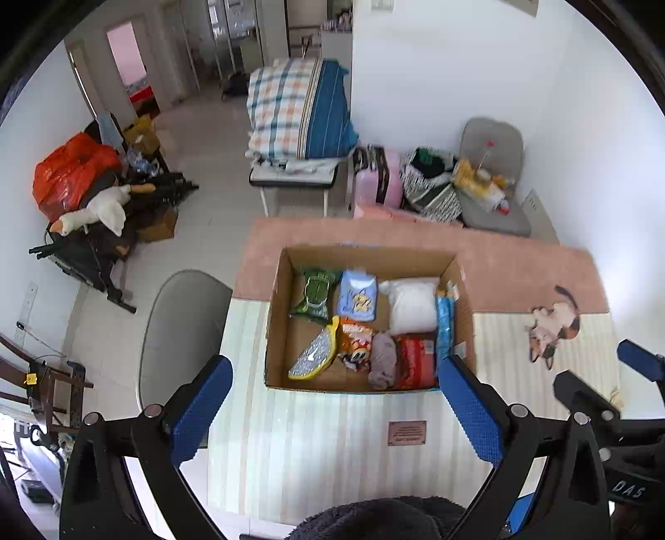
| distance between the grey cloth at (382, 359) and the spot at pixel (422, 314) | 111 millimeters |
| camera range to the light blue tissue pack at (357, 295) | 495 millimeters |
| camera depth of the pink suitcase at (380, 182) | 1069 millimeters |
| camera depth of the grey chair at (182, 332) | 429 millimeters |
| camera range to the green pack at (315, 293) | 468 millimeters |
| the bedding-laden stool at (294, 177) behind the yellow-silver pouch at (314, 353) (depth) | 692 millimeters |
